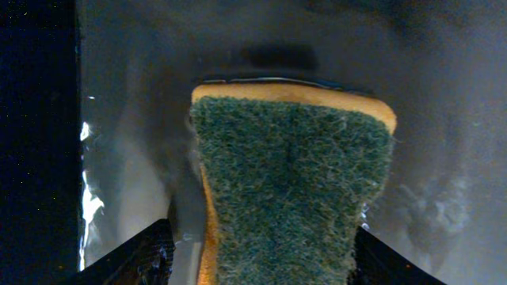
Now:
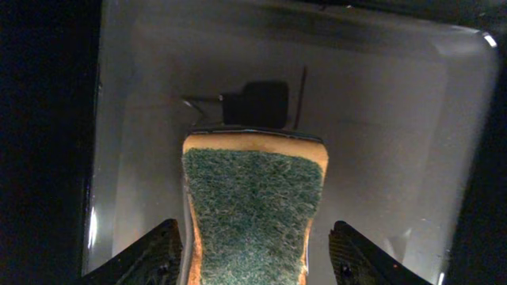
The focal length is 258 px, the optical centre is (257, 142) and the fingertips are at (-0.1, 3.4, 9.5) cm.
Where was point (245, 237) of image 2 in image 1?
[274, 220]
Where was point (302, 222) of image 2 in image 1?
[357, 205]
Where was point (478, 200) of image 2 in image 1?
out of view
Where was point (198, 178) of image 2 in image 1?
[214, 140]
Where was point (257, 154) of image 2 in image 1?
[296, 107]
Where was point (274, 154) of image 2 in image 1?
[321, 108]
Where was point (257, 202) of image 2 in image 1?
[294, 174]
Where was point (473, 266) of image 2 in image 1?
out of view
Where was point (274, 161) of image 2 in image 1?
[321, 118]
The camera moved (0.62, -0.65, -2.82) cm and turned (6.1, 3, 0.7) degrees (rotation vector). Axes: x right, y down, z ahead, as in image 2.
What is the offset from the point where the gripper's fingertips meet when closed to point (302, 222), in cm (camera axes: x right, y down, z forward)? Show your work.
Same point in image 1: (357, 205)
Lens distortion: small
Without the rotation = (357, 205) rotated by (-6.1, -3, -0.7) degrees = (346, 232)
Parallax in x = 346 − 302 = 44 px
Pixels from centre = 346 − 257 = 89 px
Depth = (focal length × move right − pixels from centre × move ahead) / parallax = (258 × 0.62 − 89 × (-2.82)) / 44 = (159.96 − (-250.98)) / 44 = 410.94 / 44 = 9.3 cm
Right of the camera = (x − centre x) × depth / focal length = (302 − 257) × 9.3 / 258 = 1.6 cm
Down from the camera = (y − centre y) × depth / focal length = (222 − 142) × 9.3 / 258 = 2.9 cm
Offset = (right, down, depth) − fingertips = (1.6, 2.9, 9.3) − (-0.1, 3.4, 9.5) = (1.7, -0.5, -0.2) cm
Is that point where the fingertips would close? yes
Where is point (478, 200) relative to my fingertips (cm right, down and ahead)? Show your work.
Same point in image 1: out of view, so can't triangulate
Estimated depth ≈ 11.7 cm
Right of the camera ≈ 10.2 cm
Down from the camera ≈ 2.7 cm
Offset = (right, down, depth) − fingertips = (10.2, 2.7, 11.7) − (-0.1, 3.4, 9.5) = (10.3, -0.7, 2.2) cm
Is that point where the fingertips would close? no
